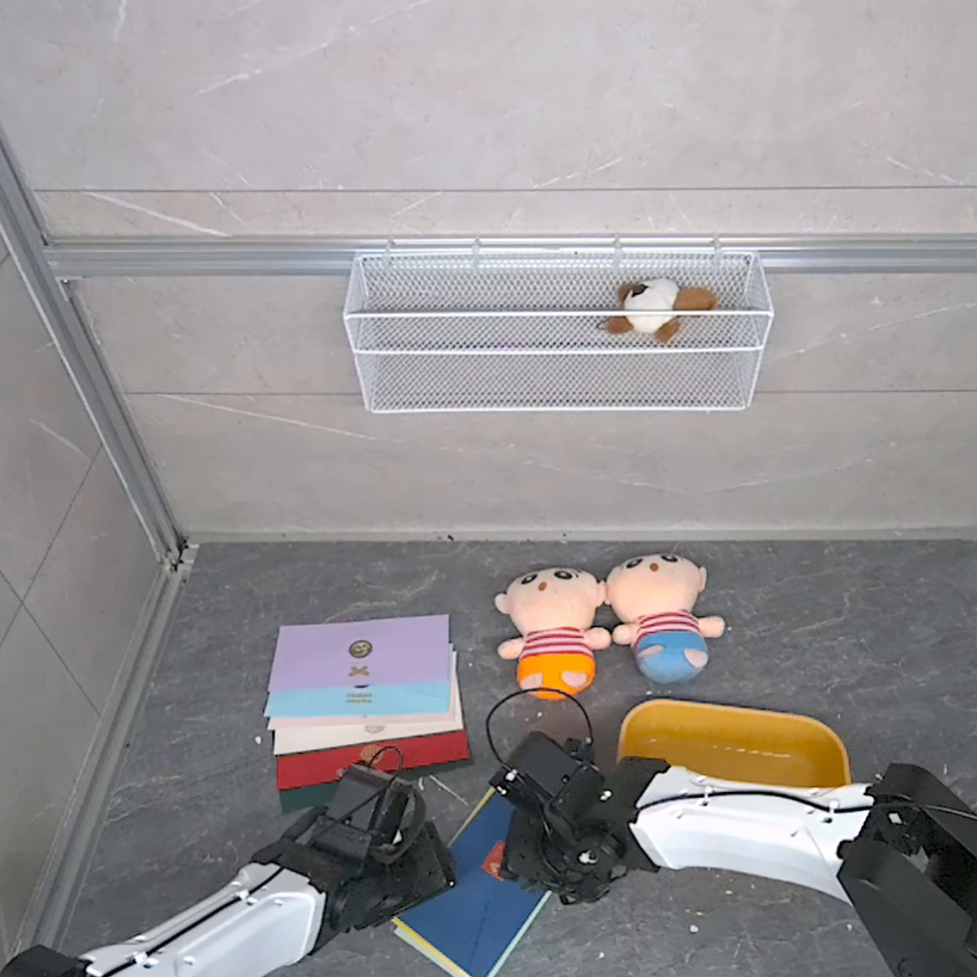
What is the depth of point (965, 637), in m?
1.121
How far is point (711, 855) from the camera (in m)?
0.612
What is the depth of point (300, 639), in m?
1.118
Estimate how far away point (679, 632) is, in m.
1.040
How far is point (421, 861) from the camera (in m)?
0.814
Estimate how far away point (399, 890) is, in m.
0.779
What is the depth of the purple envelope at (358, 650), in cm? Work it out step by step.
Edges: (269, 655), (447, 644)
Actual size ~ 22.5 cm
Size in the image = sqrt((447 - 269)**2 + (655 - 644)**2) = 178 px
Focal length ~ 870 px
Distance = focal length * actual size / size in the image = 870 * 22.5 / 178 = 110.0 cm
